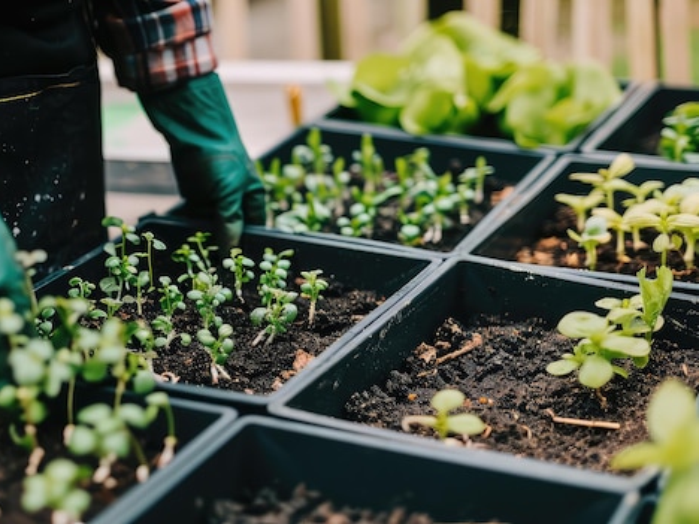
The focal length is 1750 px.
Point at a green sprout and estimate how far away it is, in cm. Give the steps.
Pixel: (447, 417)
Opposite edges: (404, 417), (484, 423)
Size in the image = √((484 − 404)² + (423 − 417)²) = 80 px
Physical size ≈ 6.8 cm
Distance from the camera = focal length × physical size / size in the image = 1750 × 6.8 / 80 = 148.8 cm
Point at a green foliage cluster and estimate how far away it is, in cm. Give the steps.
Pixel: (477, 87)
Opposite edges: (333, 87), (620, 96)
Size in the image = √((620 − 333)² + (96 − 87)²) = 287 px
Physical size ≈ 38.3 cm
Distance from the camera = focal length × physical size / size in the image = 1750 × 38.3 / 287 = 233.5 cm
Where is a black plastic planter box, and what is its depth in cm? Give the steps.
Pixel: (306, 256)
Opposite edges: (38, 291), (438, 264)
Size in the image = √((438 − 38)² + (291 − 264)²) = 401 px
Physical size ≈ 41.6 cm
Distance from the camera = focal length × physical size / size in the image = 1750 × 41.6 / 401 = 181.5 cm
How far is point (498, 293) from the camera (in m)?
1.755
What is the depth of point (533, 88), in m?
2.267
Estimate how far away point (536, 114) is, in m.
2.225
